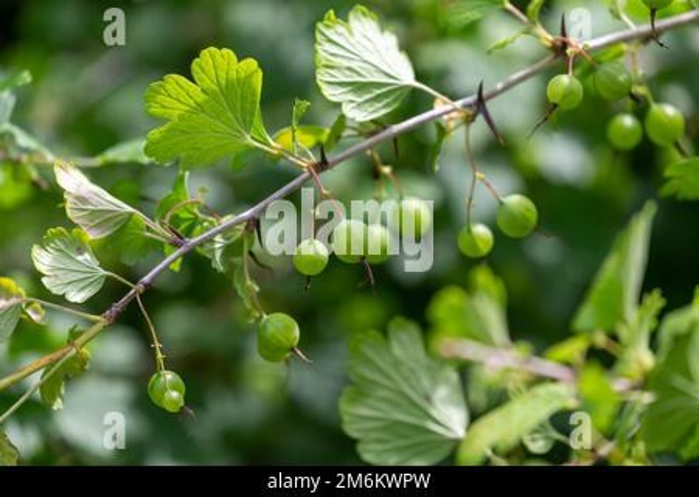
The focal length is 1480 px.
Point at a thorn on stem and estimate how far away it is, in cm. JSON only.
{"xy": [488, 115], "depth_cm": 32.0}
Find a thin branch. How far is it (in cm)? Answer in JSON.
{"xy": [518, 362], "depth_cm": 40.8}
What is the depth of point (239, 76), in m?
0.309
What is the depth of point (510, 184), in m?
0.524
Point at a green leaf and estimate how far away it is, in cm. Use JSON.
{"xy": [401, 399], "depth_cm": 37.5}
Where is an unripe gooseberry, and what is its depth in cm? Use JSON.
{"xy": [277, 336], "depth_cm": 30.5}
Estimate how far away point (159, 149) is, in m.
0.312
